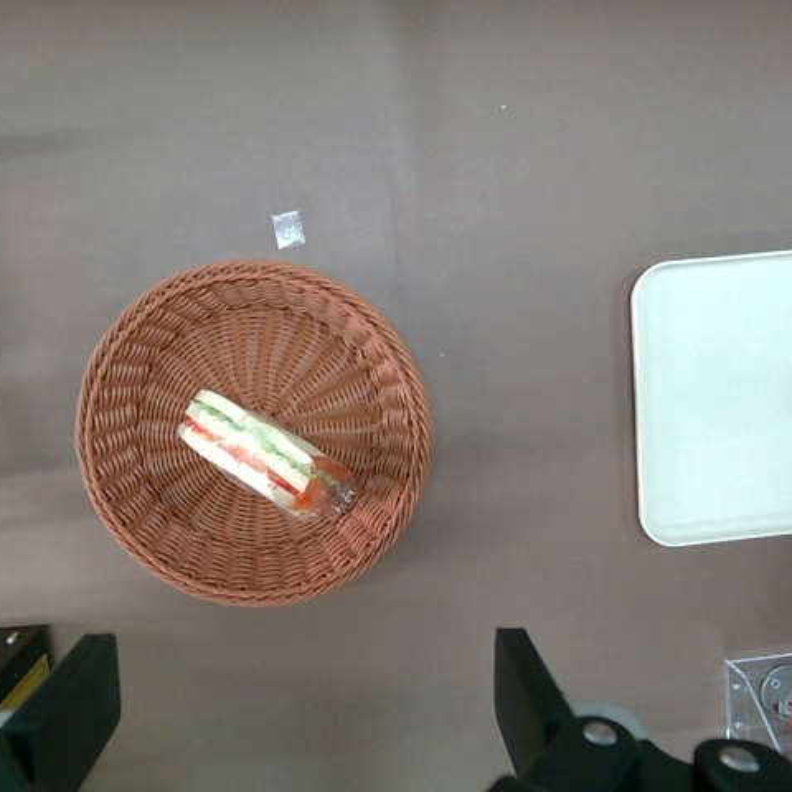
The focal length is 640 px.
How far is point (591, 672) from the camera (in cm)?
62.3
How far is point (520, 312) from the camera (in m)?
0.579
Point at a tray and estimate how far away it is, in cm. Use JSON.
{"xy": [759, 396], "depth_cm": 58.9}
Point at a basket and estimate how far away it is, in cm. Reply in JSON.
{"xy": [147, 512], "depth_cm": 56.9}
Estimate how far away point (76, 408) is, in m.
0.584
